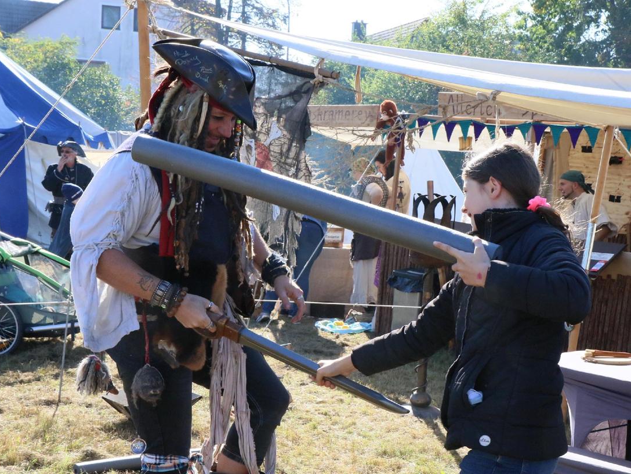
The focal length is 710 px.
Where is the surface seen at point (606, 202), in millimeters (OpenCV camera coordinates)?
(3515, -417, 8389)

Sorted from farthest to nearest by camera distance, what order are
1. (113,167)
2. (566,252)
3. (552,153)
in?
1. (552,153)
2. (113,167)
3. (566,252)

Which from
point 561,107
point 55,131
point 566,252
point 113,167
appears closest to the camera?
point 566,252

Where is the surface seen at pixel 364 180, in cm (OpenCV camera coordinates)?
(48, -55, 694)

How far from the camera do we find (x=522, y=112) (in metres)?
6.83

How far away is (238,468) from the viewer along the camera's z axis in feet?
8.76

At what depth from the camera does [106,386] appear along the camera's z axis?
2656 millimetres

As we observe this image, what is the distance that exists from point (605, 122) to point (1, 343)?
5054 millimetres

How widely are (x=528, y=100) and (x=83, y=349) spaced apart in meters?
4.36

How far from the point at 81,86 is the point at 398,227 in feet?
116

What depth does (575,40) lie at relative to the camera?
79.1 feet

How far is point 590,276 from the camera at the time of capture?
5546mm

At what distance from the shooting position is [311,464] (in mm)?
4055

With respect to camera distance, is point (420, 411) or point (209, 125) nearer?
point (209, 125)

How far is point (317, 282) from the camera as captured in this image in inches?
337

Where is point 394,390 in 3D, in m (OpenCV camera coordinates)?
(0.63, 1.22, 5.62)

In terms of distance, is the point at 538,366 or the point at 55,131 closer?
the point at 538,366

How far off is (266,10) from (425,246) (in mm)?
28146

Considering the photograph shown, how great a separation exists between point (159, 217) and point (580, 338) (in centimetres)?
461

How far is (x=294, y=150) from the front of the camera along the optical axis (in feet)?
18.2

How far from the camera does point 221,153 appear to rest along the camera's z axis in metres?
2.46

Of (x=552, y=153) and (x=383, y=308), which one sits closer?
(x=383, y=308)

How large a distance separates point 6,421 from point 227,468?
8.33 ft
